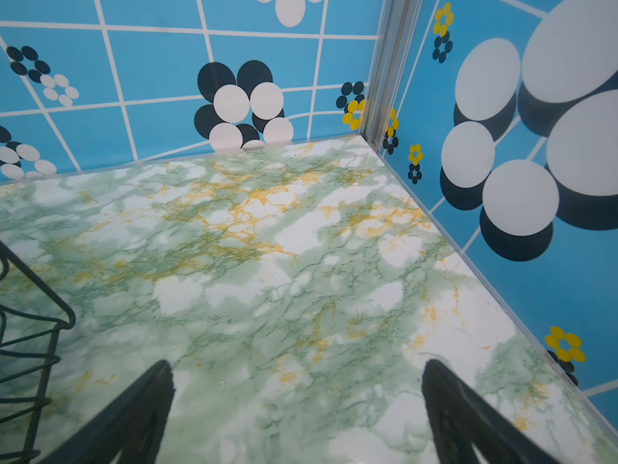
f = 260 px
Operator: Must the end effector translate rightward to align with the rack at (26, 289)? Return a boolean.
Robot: False
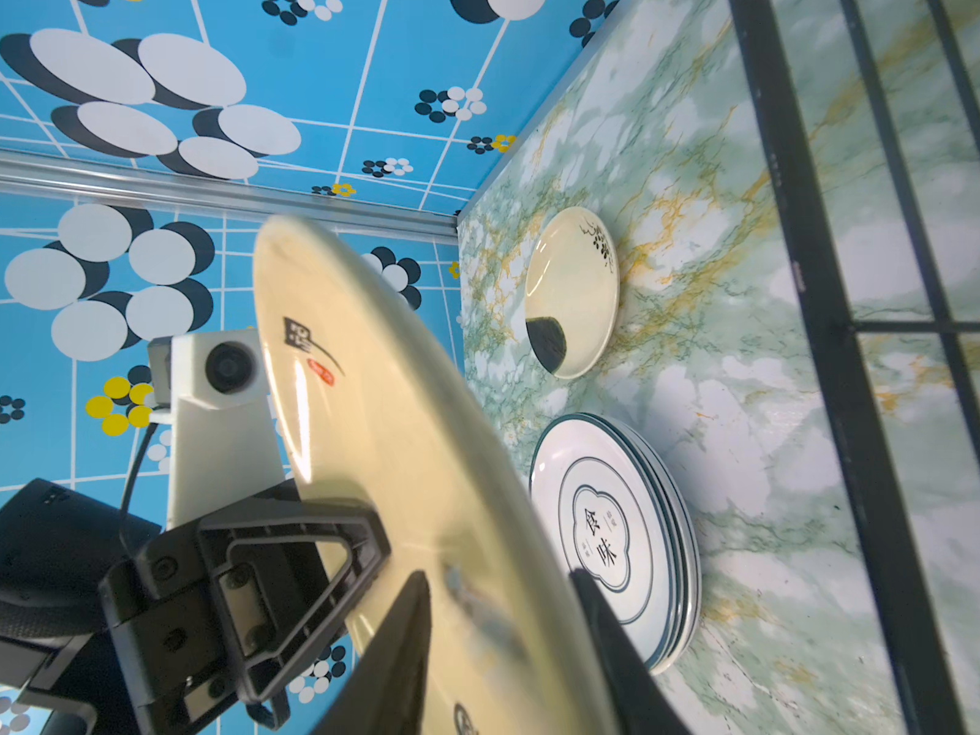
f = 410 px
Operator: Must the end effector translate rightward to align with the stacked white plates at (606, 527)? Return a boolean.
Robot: True
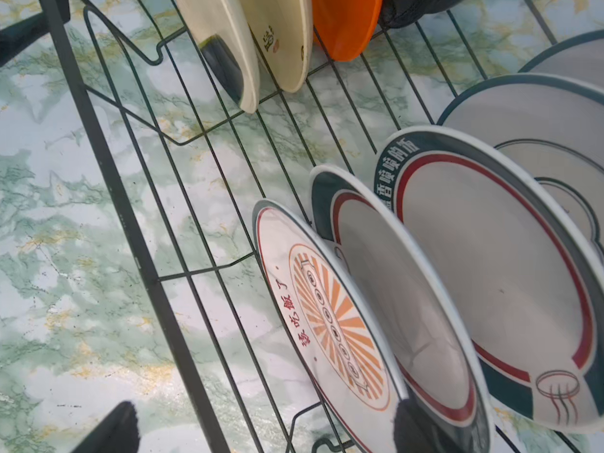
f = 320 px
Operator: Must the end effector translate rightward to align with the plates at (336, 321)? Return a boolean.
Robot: True
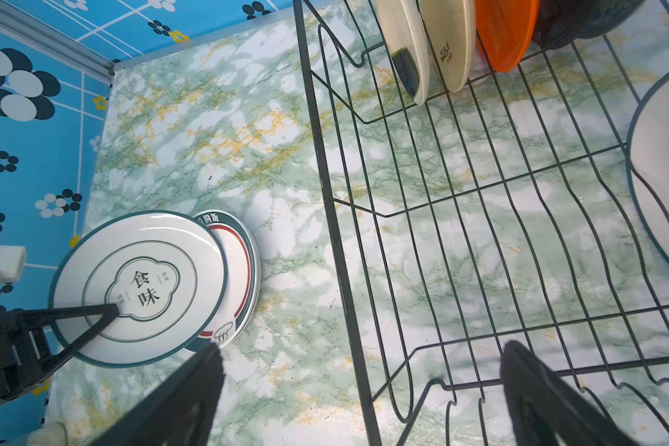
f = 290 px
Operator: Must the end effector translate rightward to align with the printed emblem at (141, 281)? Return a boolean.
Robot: False
